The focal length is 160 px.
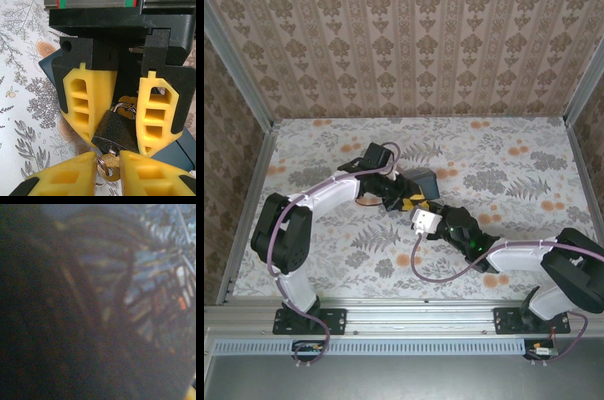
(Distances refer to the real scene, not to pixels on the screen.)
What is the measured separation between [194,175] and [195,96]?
232 mm

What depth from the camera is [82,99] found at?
103 millimetres

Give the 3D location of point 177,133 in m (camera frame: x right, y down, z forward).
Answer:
(0.043, 0.019, 0.085)

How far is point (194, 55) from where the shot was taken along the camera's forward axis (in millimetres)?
478

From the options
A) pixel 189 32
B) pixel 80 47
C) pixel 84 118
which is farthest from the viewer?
pixel 84 118

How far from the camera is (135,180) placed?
6.0 centimetres

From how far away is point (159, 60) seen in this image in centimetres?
6.9

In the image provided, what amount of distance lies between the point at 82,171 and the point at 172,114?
5.2cm

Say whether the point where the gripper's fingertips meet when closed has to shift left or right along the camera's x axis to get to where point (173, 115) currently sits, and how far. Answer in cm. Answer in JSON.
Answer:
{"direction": "right", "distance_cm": 3.3}

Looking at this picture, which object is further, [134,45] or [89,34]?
[134,45]

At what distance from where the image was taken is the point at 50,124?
0.22 m

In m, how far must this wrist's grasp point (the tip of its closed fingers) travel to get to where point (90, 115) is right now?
0.03

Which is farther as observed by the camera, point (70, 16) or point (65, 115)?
point (65, 115)

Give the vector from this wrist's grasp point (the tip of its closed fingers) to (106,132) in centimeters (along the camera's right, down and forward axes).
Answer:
(-0.1, -1.3, 1.0)

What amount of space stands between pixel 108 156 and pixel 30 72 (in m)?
0.19

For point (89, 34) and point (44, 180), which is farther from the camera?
point (89, 34)

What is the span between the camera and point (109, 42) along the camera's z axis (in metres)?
0.10

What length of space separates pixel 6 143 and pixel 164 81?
175 mm

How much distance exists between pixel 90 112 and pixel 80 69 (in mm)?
29

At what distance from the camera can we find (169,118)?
0.08 meters

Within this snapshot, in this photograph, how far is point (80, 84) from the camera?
0.321ft

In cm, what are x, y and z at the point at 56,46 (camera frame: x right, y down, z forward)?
(-7.9, -9.9, 31.2)

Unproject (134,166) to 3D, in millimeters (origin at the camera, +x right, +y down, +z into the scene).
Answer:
(16, 31, 70)

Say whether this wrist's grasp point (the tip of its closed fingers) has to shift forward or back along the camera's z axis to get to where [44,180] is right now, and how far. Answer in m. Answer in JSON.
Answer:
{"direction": "back", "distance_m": 0.030}

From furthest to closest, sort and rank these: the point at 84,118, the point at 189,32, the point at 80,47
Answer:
1. the point at 84,118
2. the point at 80,47
3. the point at 189,32

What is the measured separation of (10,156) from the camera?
0.17 metres
